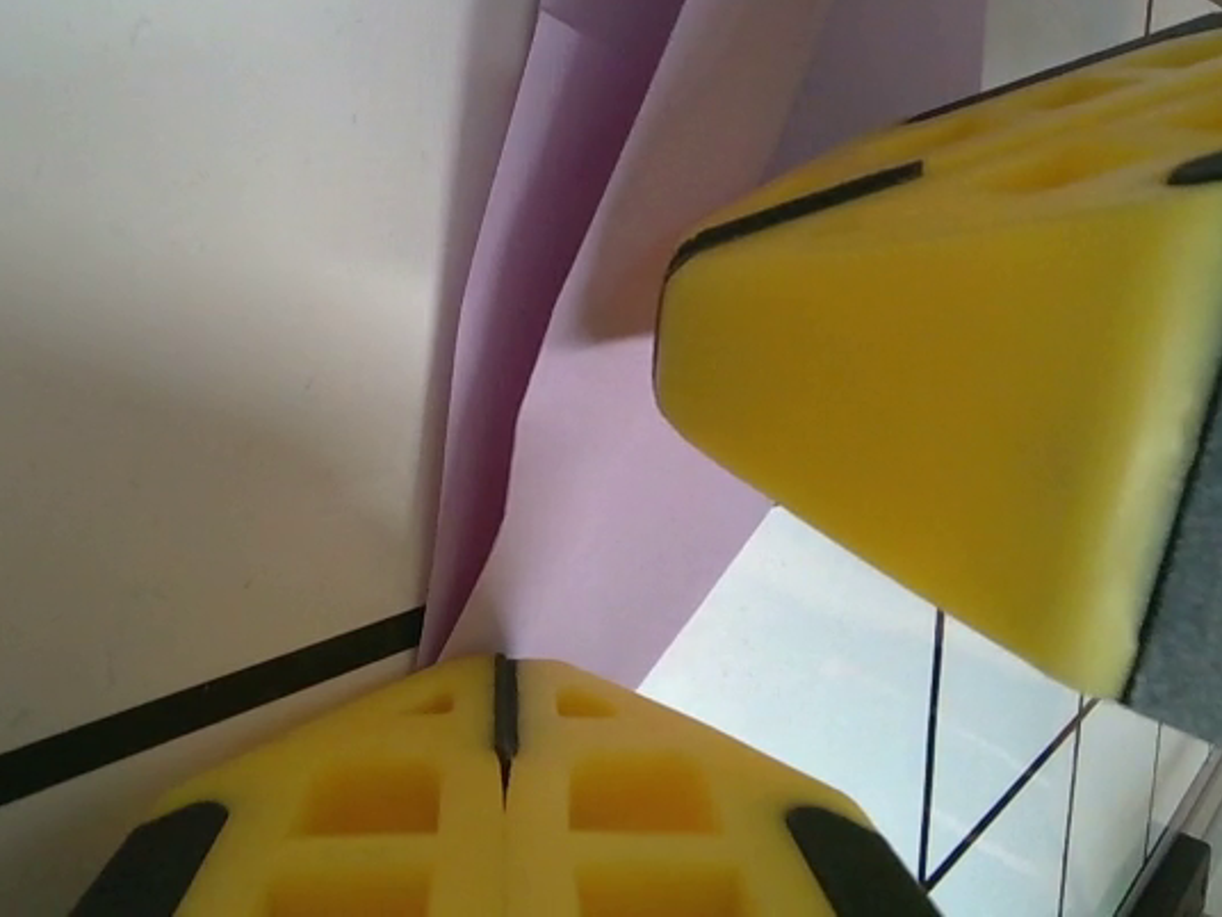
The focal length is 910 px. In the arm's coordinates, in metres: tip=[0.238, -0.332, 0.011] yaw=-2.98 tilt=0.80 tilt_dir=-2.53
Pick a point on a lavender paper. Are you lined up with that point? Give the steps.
Lavender paper: pixel (616, 473)
Going straight down, the gripper lands at: (483, 691)
Error right in the image ≈ 0.021 m
Error up in the image ≈ 0.021 m
Image right, in the arm's axes = (cos(yaw), sin(yaw)) = (cos(-2.98), sin(-2.98)) = (-0.987, -0.161)
Image up, in the arm's axes = (-sin(yaw), cos(yaw)) = (0.161, -0.987)
Move = error right * image right + error up * image up = 0.021 * (-0.987, -0.161) + 0.021 * (0.161, -0.987) = (-0.017, -0.024) m
Goal = tip + move = (0.238, -0.332) + (-0.017, -0.024) = (0.221, -0.356) m
Distance to move = sqrt((-0.017)^2 + (-0.024)^2) = 0.029 m
Lined up (within 0.02 m)? 0.029 >= 0.02, so no
